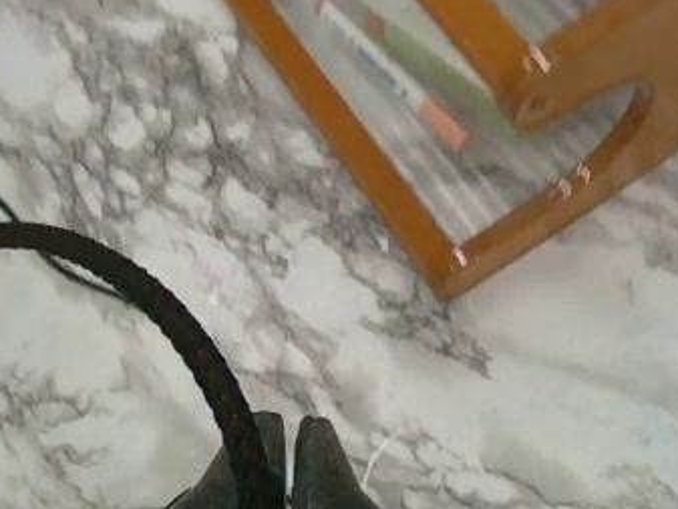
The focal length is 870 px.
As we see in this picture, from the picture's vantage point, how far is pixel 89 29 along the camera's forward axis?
1.838 feet

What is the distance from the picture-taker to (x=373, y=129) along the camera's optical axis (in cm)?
49.6

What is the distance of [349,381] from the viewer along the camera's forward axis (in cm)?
45.3

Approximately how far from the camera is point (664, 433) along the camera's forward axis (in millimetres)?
419

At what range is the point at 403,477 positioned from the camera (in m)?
0.431

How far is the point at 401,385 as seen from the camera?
44.8 centimetres

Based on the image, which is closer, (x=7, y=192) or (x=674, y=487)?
(x=674, y=487)

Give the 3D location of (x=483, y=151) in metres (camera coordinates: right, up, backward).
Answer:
(0.077, 0.054, -0.475)

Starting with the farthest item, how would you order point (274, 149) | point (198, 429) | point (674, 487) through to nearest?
point (274, 149) → point (198, 429) → point (674, 487)

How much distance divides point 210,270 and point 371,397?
0.116 m

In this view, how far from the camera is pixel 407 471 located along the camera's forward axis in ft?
1.417

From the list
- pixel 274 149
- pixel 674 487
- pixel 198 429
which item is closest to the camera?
pixel 674 487

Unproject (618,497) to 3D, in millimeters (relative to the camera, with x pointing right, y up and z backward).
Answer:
(134, -117, -411)

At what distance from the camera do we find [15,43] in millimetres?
566

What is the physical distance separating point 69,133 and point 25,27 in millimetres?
88

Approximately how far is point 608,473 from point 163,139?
0.310 meters

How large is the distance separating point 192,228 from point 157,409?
105 millimetres

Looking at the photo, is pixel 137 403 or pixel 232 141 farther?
pixel 232 141

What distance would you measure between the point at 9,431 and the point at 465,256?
26.7 cm

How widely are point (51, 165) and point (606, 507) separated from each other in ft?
1.208

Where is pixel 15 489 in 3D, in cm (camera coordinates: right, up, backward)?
(-17.6, -12.8, -46.2)

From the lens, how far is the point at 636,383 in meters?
0.429

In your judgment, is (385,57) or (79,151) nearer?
(385,57)
